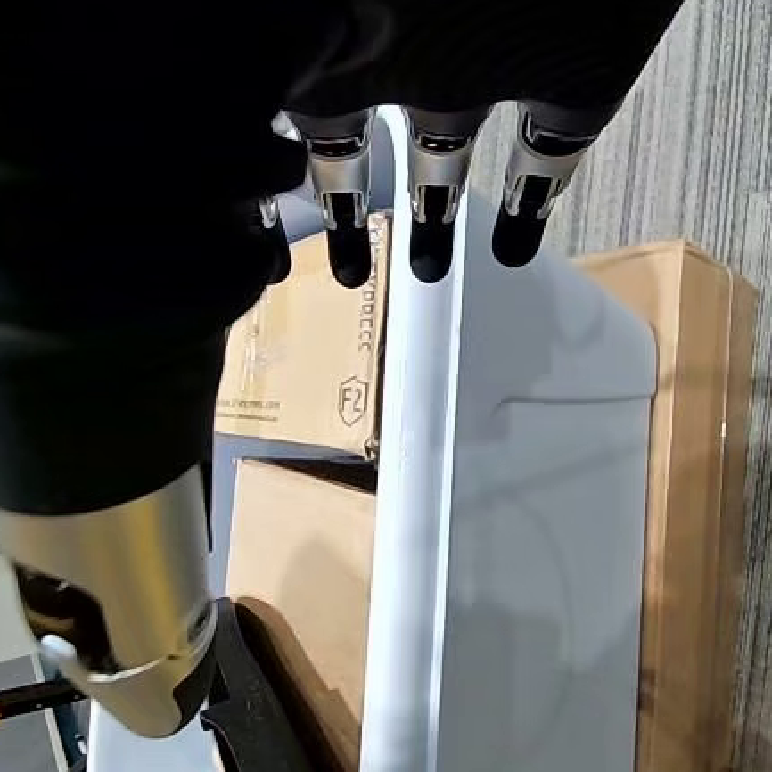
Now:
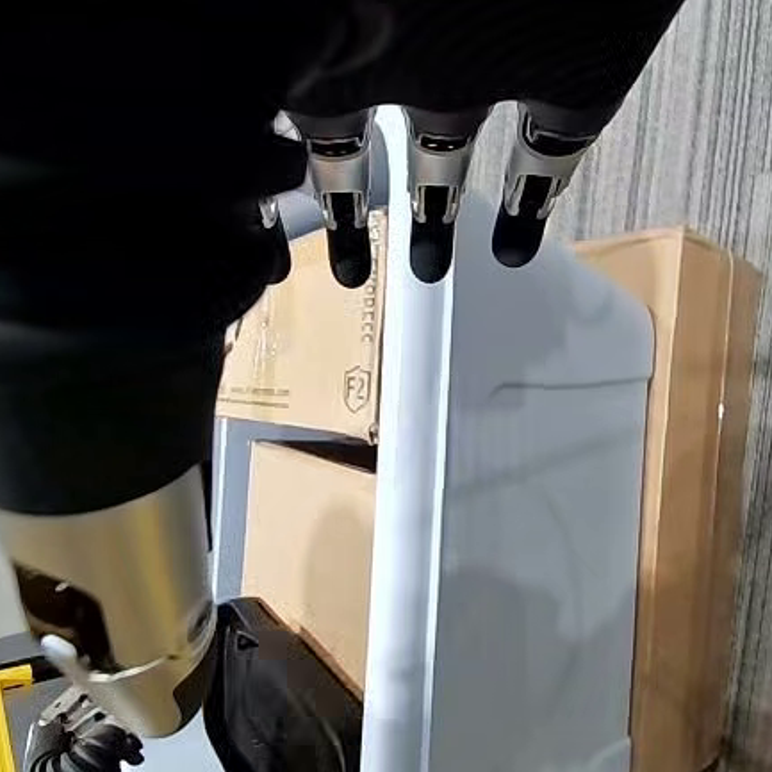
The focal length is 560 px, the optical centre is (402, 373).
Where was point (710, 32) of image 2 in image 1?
[701, 55]
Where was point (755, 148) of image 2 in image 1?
[748, 168]
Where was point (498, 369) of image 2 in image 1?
[503, 379]
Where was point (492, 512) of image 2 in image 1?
[498, 531]
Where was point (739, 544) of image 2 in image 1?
[742, 567]
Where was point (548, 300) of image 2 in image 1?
[552, 309]
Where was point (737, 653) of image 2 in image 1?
[743, 683]
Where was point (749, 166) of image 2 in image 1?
[743, 186]
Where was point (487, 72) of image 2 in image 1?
on the gripper
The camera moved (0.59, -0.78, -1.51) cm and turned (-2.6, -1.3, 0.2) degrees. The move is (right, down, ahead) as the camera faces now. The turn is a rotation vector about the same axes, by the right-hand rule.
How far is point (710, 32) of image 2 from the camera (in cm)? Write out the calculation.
Match in image 1: (701, 55)
Lens distortion: small
Without the rotation = (701, 55) rotated by (2.6, 1.3, -0.2) degrees = (725, 15)
Parallax in y = 15 − 32 = -17 px
Pixels from centre = 15 − 373 = -358 px
Depth = (focal length × move down − pixels from centre × move ahead) ÷ parallax = (560 × (-0.78) − (-358) × (-1.51)) ÷ (-17) = (-436.8 − 540.58) ÷ (-17) = -977.38 ÷ (-17) = 57.5 cm
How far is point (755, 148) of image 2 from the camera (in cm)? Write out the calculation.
Match in image 1: (748, 168)
Lens distortion: small
Without the rotation = (748, 168) rotated by (2.6, 1.3, -0.2) degrees = (772, 134)
Parallax in x = 772 − 755 = 17 px
Pixels from centre = 772 − 402 = 370 px
Depth = (focal length × move right − pixels from centre × move ahead) ÷ parallax = (560 × 0.59 − 370 × (-1.51)) ÷ 17 = (330.4 − (-558.7)) ÷ 17 = 889.1 ÷ 17 = 52.3 cm
